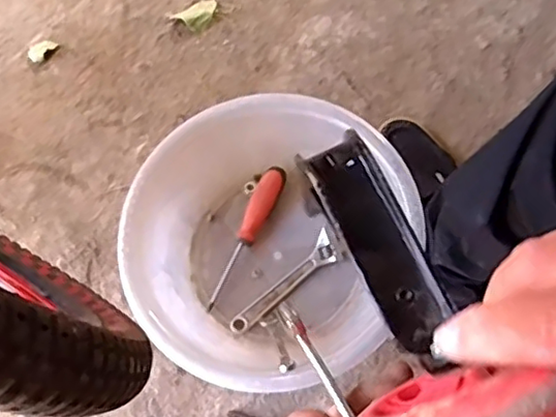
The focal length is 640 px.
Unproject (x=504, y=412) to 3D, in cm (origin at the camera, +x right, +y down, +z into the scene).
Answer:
(7.1, 6.4, 19.4)

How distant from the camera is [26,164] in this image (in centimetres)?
90.7

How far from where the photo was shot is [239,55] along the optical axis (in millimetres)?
933

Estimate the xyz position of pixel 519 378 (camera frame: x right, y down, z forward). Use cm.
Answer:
(7.9, 5.5, 20.4)

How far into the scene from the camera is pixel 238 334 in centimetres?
79.7

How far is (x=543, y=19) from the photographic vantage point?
89.0cm

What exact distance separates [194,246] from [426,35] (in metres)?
0.440

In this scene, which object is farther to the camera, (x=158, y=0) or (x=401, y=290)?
(x=158, y=0)

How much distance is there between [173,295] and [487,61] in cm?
52.7

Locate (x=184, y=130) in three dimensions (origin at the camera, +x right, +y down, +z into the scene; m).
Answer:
(-0.112, -0.092, 0.781)

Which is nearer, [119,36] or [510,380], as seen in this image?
[510,380]

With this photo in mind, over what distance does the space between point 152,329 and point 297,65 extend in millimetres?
431

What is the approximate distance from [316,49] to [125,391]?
654mm

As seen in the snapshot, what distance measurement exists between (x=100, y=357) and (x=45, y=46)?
2.398 feet

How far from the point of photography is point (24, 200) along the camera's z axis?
0.881 m

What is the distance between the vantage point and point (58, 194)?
2.913 ft

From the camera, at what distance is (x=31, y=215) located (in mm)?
870

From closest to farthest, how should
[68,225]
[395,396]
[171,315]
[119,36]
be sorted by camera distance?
[395,396] → [171,315] → [68,225] → [119,36]

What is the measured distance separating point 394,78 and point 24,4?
558mm

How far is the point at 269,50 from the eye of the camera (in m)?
0.935

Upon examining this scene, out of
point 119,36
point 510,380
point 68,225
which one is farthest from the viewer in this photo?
point 119,36

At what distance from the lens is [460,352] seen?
0.714ft
